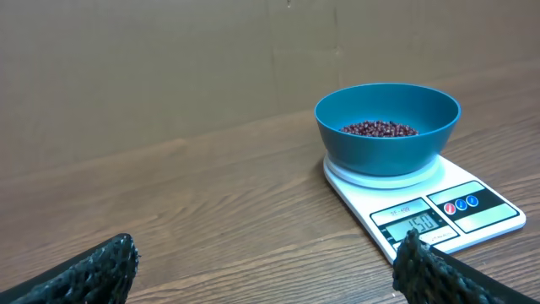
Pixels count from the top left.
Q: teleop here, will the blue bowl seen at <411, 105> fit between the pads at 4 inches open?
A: No.
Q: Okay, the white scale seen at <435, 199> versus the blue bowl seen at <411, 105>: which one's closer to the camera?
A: The white scale.
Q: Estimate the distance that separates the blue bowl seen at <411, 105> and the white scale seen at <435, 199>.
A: 148 millimeters.
